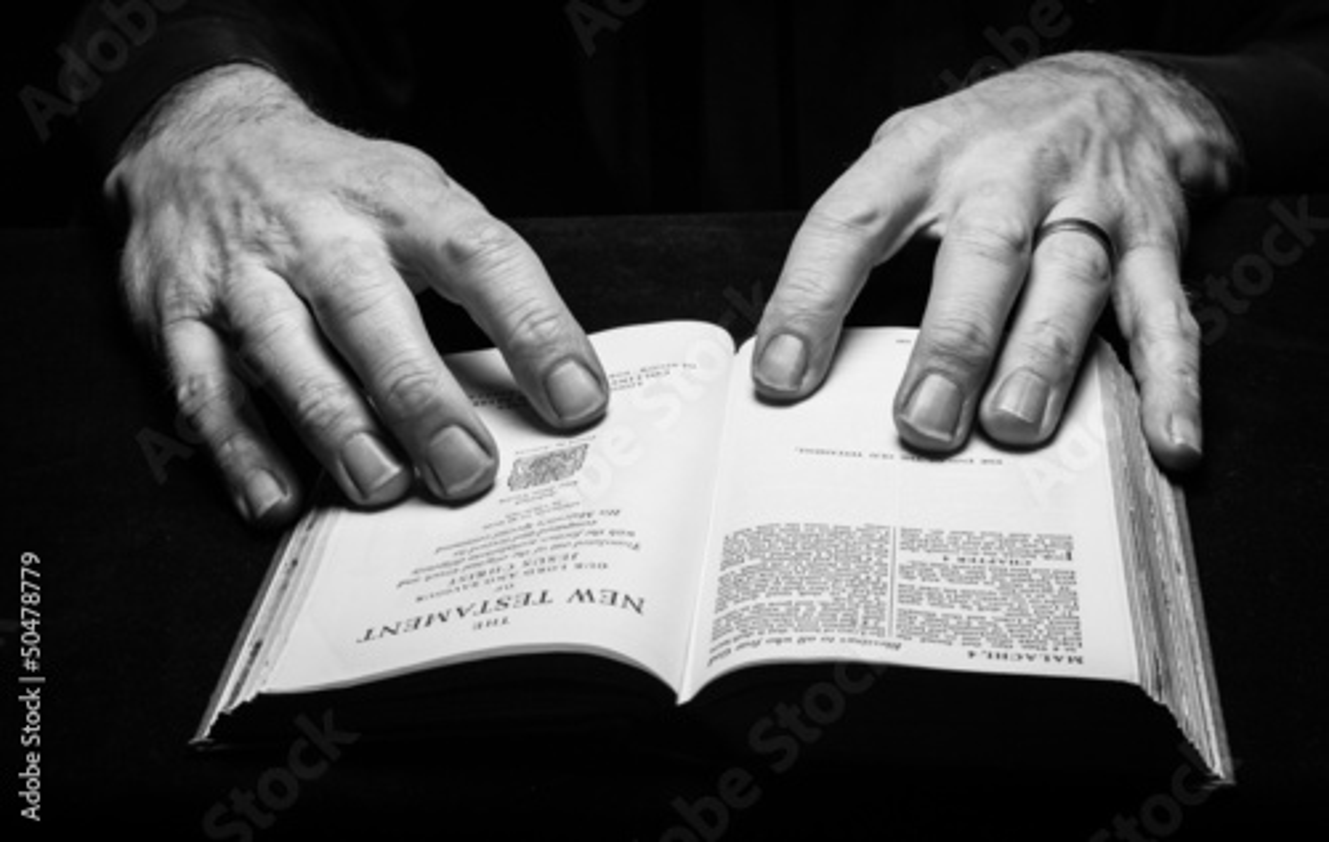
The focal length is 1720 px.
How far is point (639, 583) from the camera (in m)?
0.494
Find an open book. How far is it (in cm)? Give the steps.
Position in the image: (740, 553)
Endpoints: (261, 593), (1178, 529)
Size in the image = √((1178 - 261)² + (593 - 529)²) = 919 px
Actual size ≈ 27.0 cm
Distance from the camera = focal length × actual size / size in the image = 1720 × 27.0 / 919 = 50.5 cm
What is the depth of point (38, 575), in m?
0.556
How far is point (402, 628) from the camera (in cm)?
49.7
